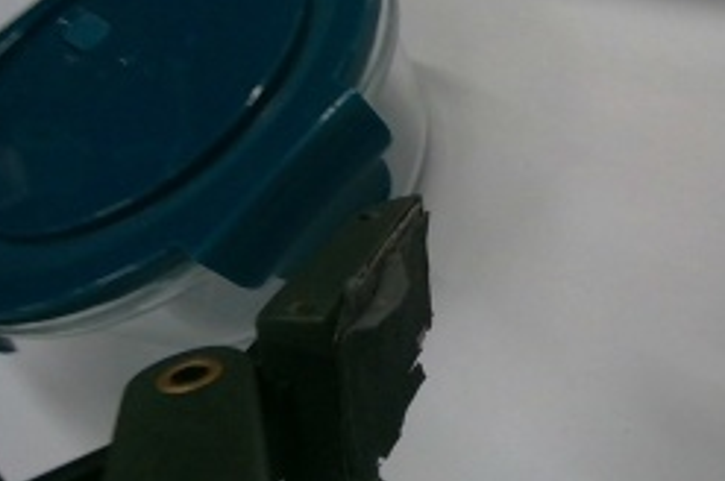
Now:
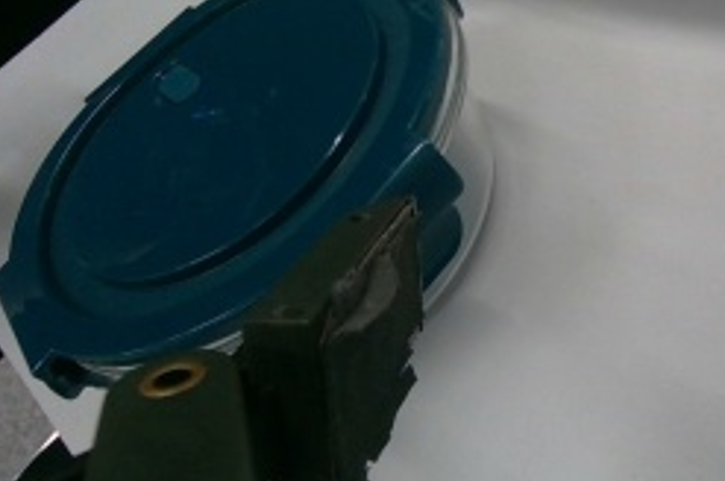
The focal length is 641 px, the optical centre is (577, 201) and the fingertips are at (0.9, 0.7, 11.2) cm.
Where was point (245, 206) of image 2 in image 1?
[156, 157]
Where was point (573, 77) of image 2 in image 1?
[509, 40]
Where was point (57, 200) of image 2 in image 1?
out of view
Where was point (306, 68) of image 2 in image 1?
[226, 17]
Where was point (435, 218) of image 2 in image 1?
[363, 171]
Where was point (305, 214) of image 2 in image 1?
[222, 164]
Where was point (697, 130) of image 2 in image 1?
[635, 94]
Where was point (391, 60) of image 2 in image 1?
[318, 10]
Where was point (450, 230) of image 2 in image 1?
[379, 183]
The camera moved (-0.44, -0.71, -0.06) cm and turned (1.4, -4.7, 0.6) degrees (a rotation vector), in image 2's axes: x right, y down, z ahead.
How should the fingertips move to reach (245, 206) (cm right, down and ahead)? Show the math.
Match in image 1: (156, 157)
Lens distortion: small
With the camera's turn undone = (156, 157) rotated by (-1.4, 4.7, -0.6) degrees = (228, 178)
Shift in y = 178 - 206 = -28 px
Pixels from centre = 178 - 201 = -23 px
Depth = (focal length * move down - pixels from centre * move ahead) / shift = (641 * (-0.71) - (-23) * (-0.06)) / (-28) = (-455.11 - 1.38) / (-28) = -456.49 / (-28) = 16.3 cm
Right of the camera = (x - centre x) * depth / focal length = (245 - 577) * 16.3 / 641 = -8.4 cm
Down from the camera = (y - centre y) * depth / focal length = (206 - 201) * 16.3 / 641 = 0.1 cm
Offset = (right, down, depth) - fingertips = (-8.4, 0.1, 16.3) - (0.9, 0.7, 11.2) = (-9.3, -0.6, 5.1) cm
Between the fingers? no
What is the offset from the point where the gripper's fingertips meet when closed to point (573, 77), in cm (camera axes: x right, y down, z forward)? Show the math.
Match in image 1: (509, 40)
Lens distortion: small
With the camera's turn undone = (509, 40) rotated by (-1.4, 4.7, -0.6) degrees = (560, 58)
Shift in y = 58 - 77 = -19 px
Pixels from centre = 58 - 201 = -143 px
Depth = (focal length * move down - pixels from centre * move ahead) / shift = (641 * (-0.71) - (-143) * (-0.06)) / (-19) = (-455.11 - 8.58) / (-19) = -463.69 / (-19) = 24.4 cm
Right of the camera = (x - centre x) * depth / focal length = (573 - 577) * 24.4 / 641 = -0.2 cm
Down from the camera = (y - centre y) * depth / focal length = (77 - 201) * 24.4 / 641 = -4.7 cm
Offset = (right, down, depth) - fingertips = (-0.2, -4.7, 24.4) - (0.9, 0.7, 11.2) = (-1.1, -5.4, 13.2) cm
Between the fingers? no
